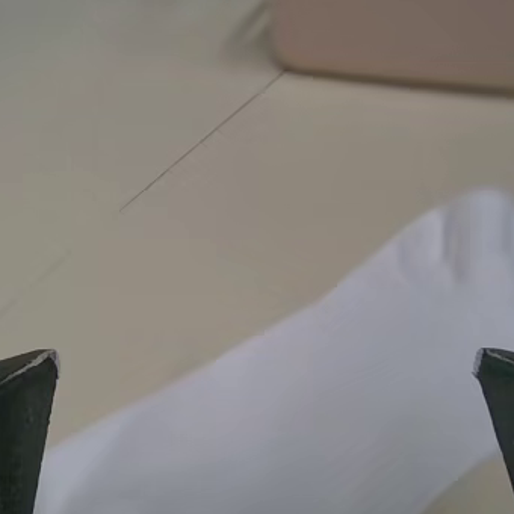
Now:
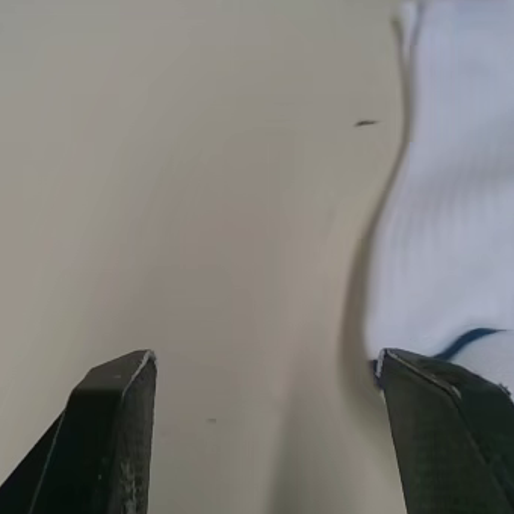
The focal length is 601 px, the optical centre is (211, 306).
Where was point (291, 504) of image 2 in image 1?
out of view
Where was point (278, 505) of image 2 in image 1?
out of view
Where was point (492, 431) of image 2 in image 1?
on the gripper
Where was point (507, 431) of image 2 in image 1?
on the gripper
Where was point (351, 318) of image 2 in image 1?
out of view
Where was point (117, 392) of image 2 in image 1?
on the gripper
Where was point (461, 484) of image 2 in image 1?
on the gripper
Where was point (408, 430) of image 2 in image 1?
on the gripper
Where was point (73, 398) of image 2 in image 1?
on the gripper
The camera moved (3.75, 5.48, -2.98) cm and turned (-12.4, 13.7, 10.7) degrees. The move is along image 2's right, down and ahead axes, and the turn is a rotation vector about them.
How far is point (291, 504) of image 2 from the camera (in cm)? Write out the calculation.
Match in image 1: out of view, so can't triangulate
Estimated depth: about 14.5 cm
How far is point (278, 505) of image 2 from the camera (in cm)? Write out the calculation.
Match in image 1: out of view, so can't triangulate
Estimated depth: about 14.5 cm
